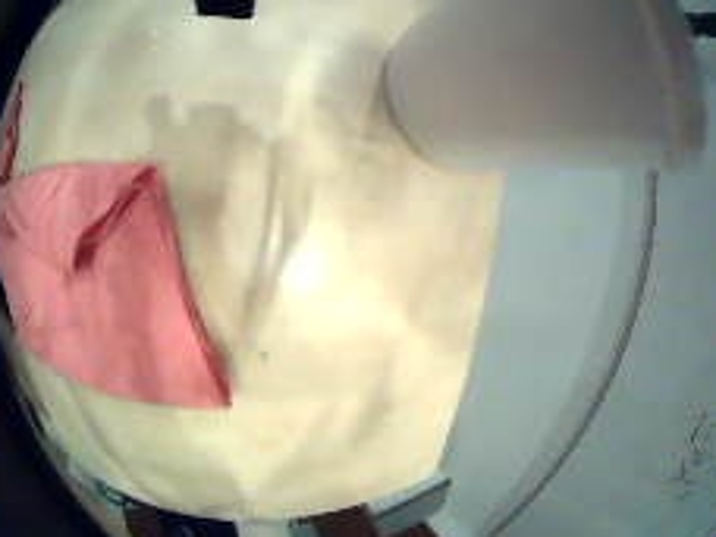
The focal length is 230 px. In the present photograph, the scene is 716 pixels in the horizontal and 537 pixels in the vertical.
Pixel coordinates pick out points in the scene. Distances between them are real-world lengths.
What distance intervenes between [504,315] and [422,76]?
0.743 metres

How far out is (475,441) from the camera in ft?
2.547

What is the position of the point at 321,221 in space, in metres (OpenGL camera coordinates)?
(-0.030, 0.037, -0.187)

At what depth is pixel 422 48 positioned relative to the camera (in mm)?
106

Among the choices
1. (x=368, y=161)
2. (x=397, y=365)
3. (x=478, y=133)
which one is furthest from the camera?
(x=397, y=365)

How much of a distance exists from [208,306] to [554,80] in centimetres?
25.5

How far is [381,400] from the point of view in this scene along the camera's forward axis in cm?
26.1

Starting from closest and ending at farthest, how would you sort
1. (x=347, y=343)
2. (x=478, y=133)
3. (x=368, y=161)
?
(x=478, y=133), (x=368, y=161), (x=347, y=343)

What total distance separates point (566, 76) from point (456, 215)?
18.4 cm

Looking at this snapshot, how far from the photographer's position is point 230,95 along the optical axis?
0.449 feet

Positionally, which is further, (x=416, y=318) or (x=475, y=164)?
(x=416, y=318)

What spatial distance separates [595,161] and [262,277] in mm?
238

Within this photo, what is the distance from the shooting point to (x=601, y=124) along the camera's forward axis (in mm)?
54

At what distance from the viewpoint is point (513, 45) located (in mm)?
59

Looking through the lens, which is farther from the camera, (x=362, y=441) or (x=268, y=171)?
(x=362, y=441)

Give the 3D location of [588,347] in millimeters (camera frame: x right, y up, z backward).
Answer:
(584, -240, -424)

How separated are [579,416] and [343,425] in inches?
27.71

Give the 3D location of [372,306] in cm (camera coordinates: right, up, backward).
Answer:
(1.3, -3.6, -22.3)

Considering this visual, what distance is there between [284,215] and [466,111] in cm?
14.6

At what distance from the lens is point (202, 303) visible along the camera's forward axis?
0.171 meters

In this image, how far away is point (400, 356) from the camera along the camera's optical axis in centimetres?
25.3

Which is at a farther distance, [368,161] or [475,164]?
[368,161]

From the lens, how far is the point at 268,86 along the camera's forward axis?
143 mm
